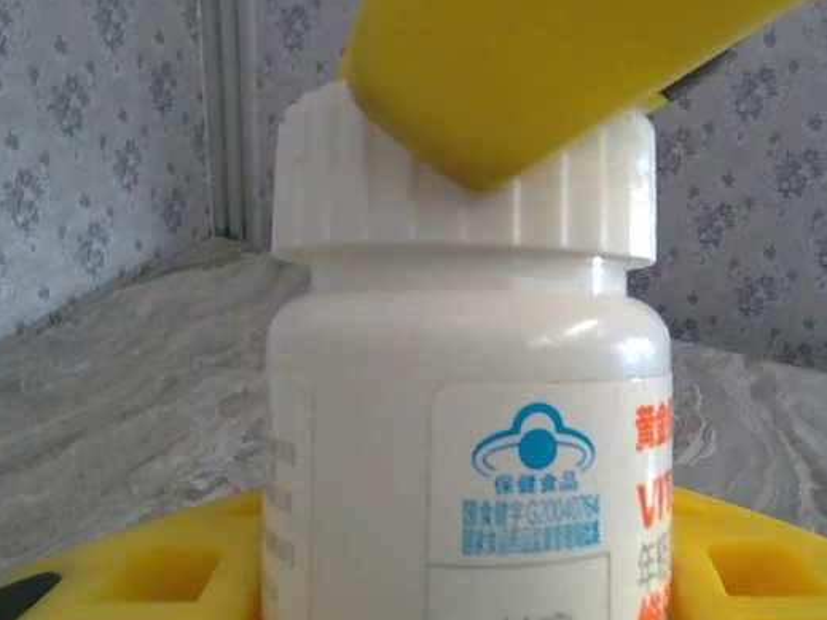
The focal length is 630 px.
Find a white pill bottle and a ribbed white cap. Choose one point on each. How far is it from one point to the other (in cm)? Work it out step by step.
White pill bottle: at (469, 421), depth ~ 5.3 cm
Ribbed white cap: at (442, 220), depth ~ 5.6 cm
Offset in the image plane ~ 1.7 cm
Depth offset = 5.6 - 5.3 = 0.3 cm
Distance = sqrt(offset in the image plane**2 + depth offset**2) = sqrt(1.7**2 + 0.3**2) = 1.7 cm
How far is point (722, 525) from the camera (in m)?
0.07
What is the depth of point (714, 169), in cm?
60.4
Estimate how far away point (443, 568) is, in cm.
5.3
